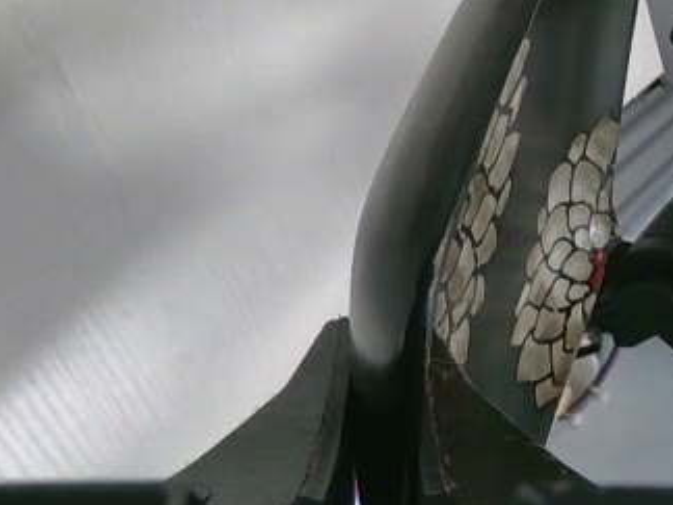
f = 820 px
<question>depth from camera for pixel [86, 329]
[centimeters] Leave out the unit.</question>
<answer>36.7</answer>
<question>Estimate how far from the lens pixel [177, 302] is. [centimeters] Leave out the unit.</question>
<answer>39.6</answer>
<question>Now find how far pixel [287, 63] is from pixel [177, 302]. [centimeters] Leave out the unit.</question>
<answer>14.0</answer>
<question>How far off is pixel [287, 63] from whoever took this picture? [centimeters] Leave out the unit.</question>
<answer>43.6</answer>
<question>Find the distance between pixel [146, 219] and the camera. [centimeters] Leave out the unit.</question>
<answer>38.5</answer>
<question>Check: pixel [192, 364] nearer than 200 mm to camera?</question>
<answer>no</answer>
